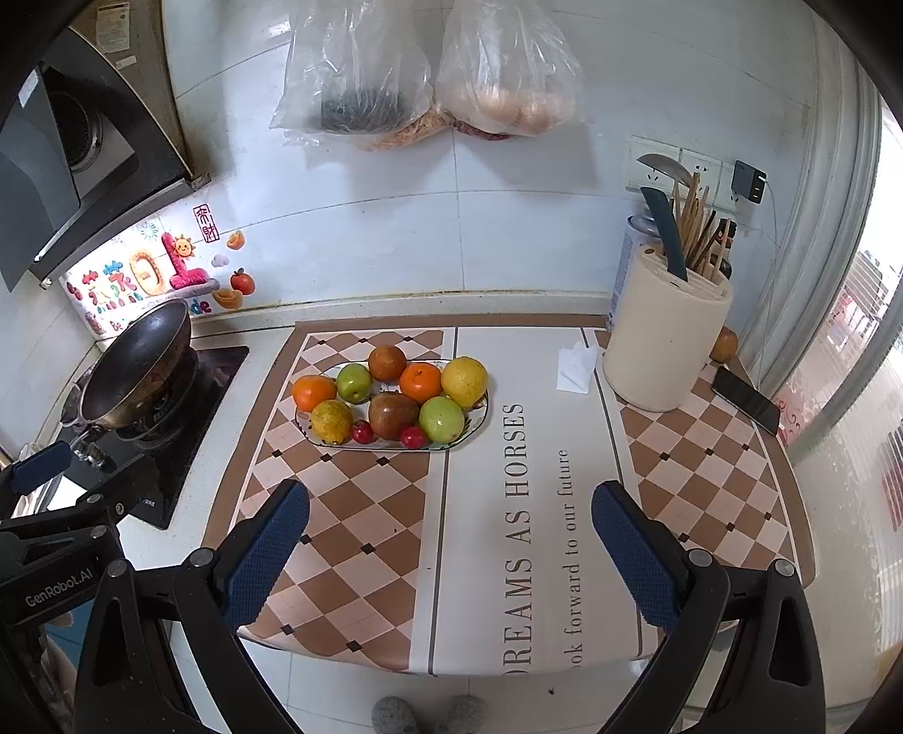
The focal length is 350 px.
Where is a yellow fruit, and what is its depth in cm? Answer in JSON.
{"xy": [464, 381], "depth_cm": 43.6}
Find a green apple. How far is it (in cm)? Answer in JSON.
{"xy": [442, 418], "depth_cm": 41.6}
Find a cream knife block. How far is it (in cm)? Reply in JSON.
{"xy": [666, 339], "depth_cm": 37.0}
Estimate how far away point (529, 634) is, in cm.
28.5
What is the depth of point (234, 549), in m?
0.072
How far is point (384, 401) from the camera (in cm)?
42.5
